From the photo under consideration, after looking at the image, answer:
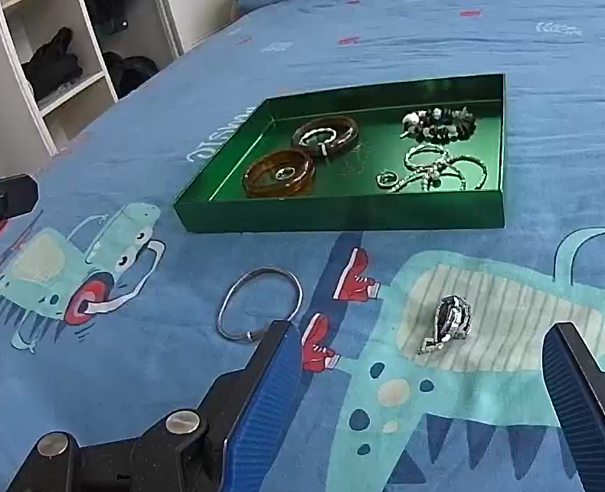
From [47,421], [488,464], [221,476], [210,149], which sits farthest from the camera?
[210,149]

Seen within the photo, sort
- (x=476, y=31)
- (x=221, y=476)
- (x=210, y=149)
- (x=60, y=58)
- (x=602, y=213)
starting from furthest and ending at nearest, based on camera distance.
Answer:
(x=60, y=58) → (x=476, y=31) → (x=210, y=149) → (x=602, y=213) → (x=221, y=476)

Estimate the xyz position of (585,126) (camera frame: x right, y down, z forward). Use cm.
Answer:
(27.5, -11.8, 39.4)

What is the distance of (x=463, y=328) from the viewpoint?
278 millimetres

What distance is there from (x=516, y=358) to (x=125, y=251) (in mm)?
400

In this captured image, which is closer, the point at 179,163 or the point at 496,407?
the point at 496,407

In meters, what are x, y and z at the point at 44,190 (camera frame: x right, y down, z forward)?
(-0.473, -0.085, 0.759)

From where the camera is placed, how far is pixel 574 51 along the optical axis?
0.56 meters

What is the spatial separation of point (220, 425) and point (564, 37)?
0.77 m

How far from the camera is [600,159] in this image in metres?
0.34

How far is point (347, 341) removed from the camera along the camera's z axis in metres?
0.30

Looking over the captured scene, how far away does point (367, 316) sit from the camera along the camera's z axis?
1.031 ft

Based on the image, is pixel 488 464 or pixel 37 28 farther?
pixel 37 28

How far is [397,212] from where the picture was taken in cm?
35.3

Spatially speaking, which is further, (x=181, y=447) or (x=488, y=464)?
(x=488, y=464)

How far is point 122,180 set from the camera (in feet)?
2.08

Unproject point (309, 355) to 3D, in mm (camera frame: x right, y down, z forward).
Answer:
(2, 71, 304)

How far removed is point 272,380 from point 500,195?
264 mm

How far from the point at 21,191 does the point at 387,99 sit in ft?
1.39

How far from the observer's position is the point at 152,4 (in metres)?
1.65

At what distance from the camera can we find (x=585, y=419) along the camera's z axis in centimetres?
7.5

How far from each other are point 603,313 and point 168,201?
1.497 feet

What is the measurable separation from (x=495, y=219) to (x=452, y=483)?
0.20 metres
